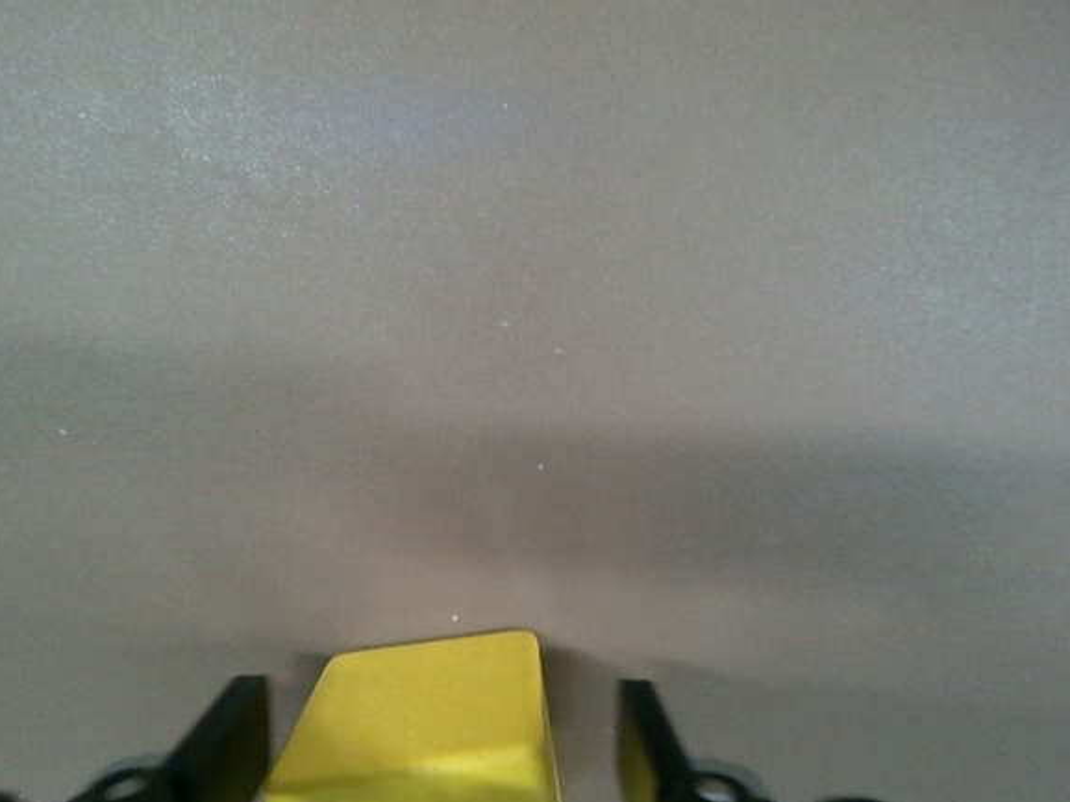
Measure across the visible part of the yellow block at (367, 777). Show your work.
Physical size: about 4.8 cm
Edges: (267, 788), (552, 758)
Size in pixels = sqrt((552 - 267)^2 + (788 - 758)^2) = 287 px
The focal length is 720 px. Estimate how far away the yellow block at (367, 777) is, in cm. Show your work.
Distance = focal length * physical size / size in pixels = 720 * 4.8 / 287 = 12.0 cm
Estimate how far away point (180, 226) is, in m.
0.148
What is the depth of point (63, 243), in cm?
14.9
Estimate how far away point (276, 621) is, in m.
0.163
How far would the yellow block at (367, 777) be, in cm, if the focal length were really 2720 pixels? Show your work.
Distance = focal length * physical size / size in pixels = 2720 * 4.8 / 287 = 45.5 cm
